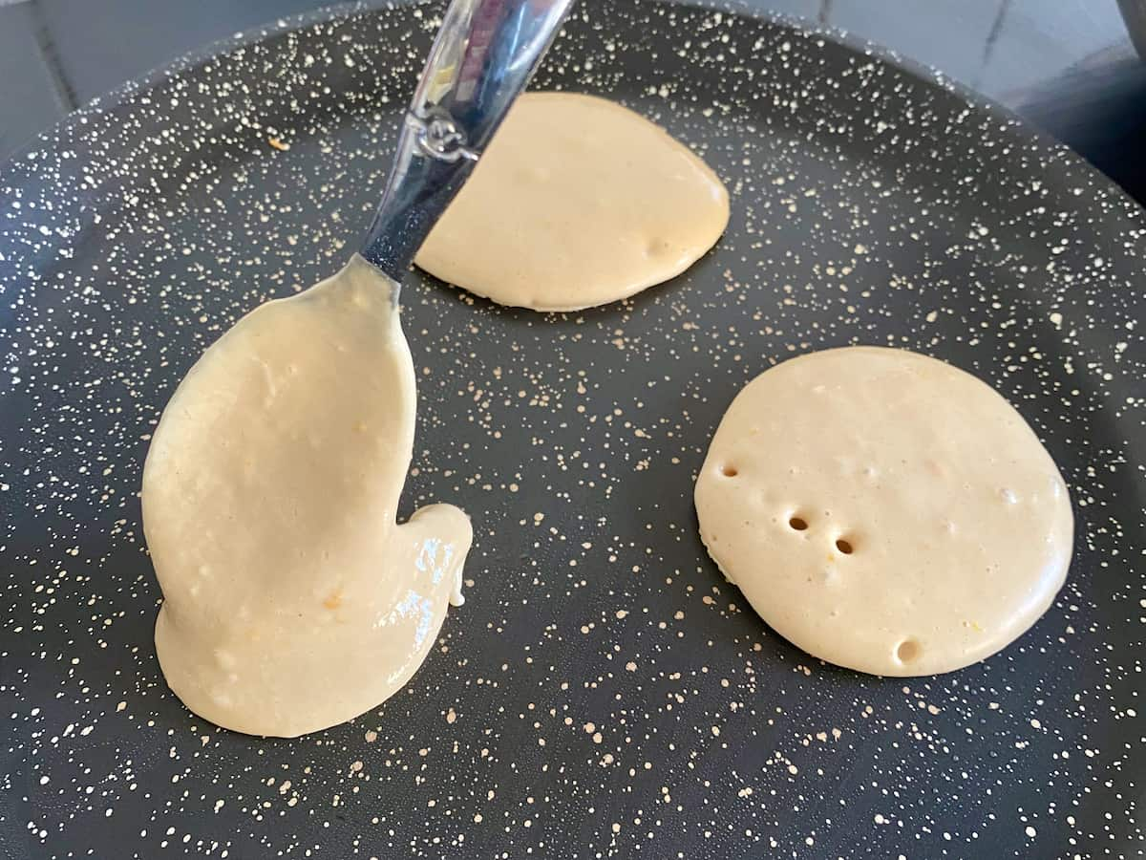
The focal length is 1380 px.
### Teleop here, how wide is the round pancake seen at <884, 511> so I can set the jaws in m?
0.082

